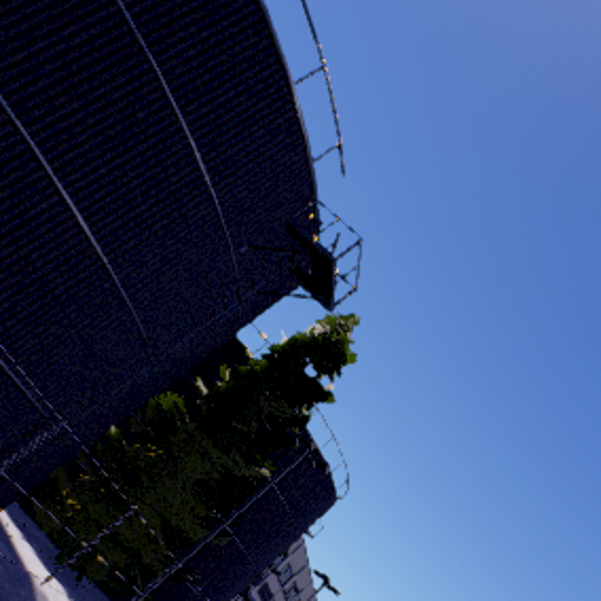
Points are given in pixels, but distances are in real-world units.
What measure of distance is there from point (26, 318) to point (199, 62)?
677 centimetres

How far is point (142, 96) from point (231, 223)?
3.67 metres

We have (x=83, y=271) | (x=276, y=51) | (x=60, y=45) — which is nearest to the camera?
(x=60, y=45)

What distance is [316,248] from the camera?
19353 millimetres

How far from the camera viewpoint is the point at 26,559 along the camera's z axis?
19.4 metres

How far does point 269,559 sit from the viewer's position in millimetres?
36291

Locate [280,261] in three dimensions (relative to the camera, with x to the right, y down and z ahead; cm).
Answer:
(-47, -89, 2014)

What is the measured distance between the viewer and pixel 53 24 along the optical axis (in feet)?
49.6

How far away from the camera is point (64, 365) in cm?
1691

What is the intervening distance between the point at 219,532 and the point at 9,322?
15.0 metres

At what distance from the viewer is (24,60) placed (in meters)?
14.9

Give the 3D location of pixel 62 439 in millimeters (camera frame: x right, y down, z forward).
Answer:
(-6319, 3902, 18669)

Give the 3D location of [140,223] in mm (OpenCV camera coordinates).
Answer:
(-3535, -1526, 16723)

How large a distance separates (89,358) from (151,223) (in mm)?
3660

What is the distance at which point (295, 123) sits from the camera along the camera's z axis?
731 inches

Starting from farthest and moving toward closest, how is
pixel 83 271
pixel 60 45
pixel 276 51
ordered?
pixel 276 51 > pixel 83 271 > pixel 60 45

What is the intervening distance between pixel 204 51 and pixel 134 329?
259 inches

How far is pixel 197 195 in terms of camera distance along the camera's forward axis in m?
17.4

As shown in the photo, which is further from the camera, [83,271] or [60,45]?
[83,271]

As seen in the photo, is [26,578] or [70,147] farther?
[26,578]

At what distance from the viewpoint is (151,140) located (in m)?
16.4

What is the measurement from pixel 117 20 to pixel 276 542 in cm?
2721
